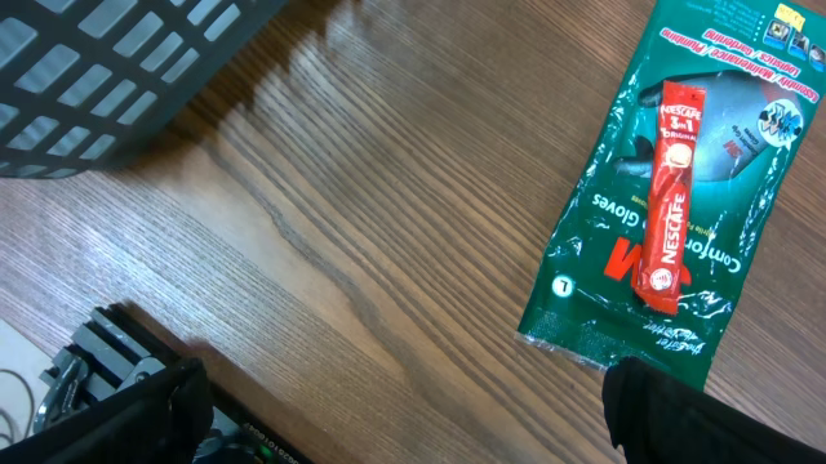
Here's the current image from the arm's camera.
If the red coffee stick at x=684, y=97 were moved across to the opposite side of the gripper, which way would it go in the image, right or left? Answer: left
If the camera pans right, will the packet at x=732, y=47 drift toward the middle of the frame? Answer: yes
